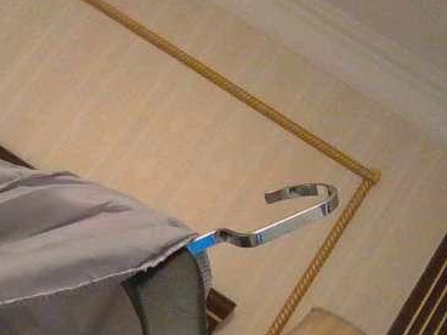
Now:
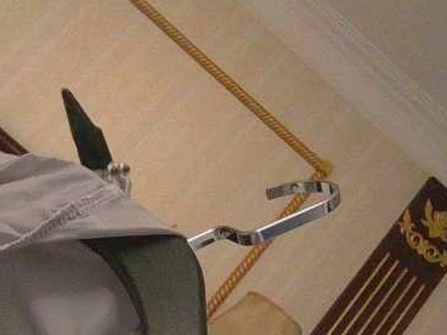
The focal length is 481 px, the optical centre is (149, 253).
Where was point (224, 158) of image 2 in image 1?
[269, 180]
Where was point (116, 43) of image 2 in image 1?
[152, 88]
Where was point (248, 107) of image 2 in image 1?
[286, 128]
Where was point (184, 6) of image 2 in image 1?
[211, 44]
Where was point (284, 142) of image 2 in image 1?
[327, 156]
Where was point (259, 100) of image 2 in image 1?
[296, 119]
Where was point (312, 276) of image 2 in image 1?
[375, 284]
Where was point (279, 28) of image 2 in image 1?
[307, 48]
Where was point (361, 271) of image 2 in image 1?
[425, 273]
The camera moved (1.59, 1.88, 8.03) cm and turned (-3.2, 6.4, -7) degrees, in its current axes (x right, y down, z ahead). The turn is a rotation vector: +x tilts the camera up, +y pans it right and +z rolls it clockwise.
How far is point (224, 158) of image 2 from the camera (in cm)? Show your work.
Match in image 1: (269, 180)
Lens distortion: small
With the camera's turn undone = (269, 180) rotated by (3.2, -6.4, 7) degrees = (224, 166)
Disparity in y = 166 - 158 = 8 px, too small to triangulate
Depth by eye ≈ 194.8 cm
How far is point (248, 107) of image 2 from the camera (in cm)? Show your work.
Match in image 1: (286, 128)
Lens distortion: small
With the camera's turn undone = (286, 128) rotated by (3.2, -6.4, 7) degrees = (247, 117)
Disparity in y = 117 - 107 = 10 px
Pixels from centre = 117 - 253 = -136 px
Depth = (focal length · move down - pixels from centre · move ahead) / disparity = (481 · 1.88 - (-136) · 8.03) / 10 = (904.28 - (-1092.08)) / 10 = 1996.36 / 10 = 199.6 cm
